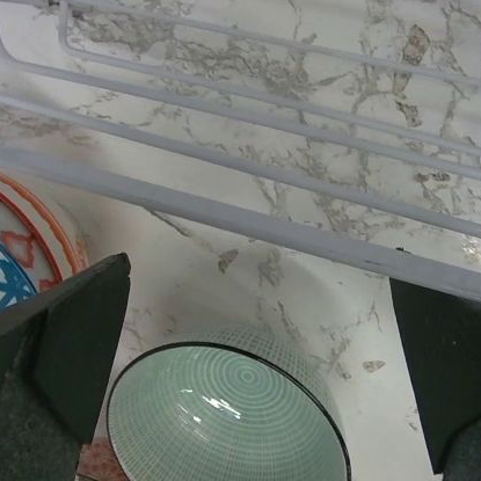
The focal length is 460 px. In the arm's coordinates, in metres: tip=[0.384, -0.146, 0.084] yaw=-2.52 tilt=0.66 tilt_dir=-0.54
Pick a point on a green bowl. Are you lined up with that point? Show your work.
Green bowl: at (228, 417)
Going straight down, the gripper lands at: (303, 204)
Error right in the picture ≈ -0.036 m
Error up in the picture ≈ -0.118 m
Picture right, in the arm's axes = (cos(yaw), sin(yaw)) = (cos(-2.52), sin(-2.52)) = (-0.813, -0.582)
Picture up, in the arm's axes = (-sin(yaw), cos(yaw)) = (0.582, -0.813)
Move = error right * picture right + error up * picture up = -0.036 * (-0.813, -0.582) + (-0.118) * (0.582, -0.813) = (-0.039, 0.117) m
Target = tip + move = (0.384, -0.146) + (-0.039, 0.117) = (0.345, -0.029) m
Length of the move = sqrt((-0.039)^2 + 0.117^2) = 0.123 m
Lined up (within 0.02 m)? 0.123 >= 0.02, so no
